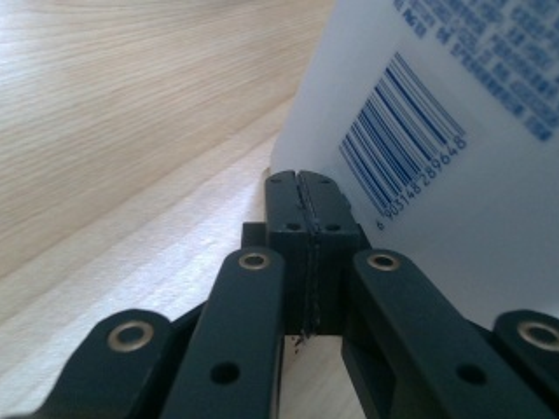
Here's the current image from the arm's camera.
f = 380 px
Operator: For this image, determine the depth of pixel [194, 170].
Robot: It's roughly 14.0 centimetres from the lens.
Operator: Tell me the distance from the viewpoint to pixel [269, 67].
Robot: It's about 18.2 centimetres away.
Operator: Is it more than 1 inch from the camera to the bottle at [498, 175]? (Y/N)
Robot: Y
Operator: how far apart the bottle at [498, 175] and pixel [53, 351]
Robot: Around 11.5 centimetres, point to point.
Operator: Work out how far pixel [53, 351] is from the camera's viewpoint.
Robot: About 9.9 centimetres from the camera.
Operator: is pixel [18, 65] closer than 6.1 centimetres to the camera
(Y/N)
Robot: N
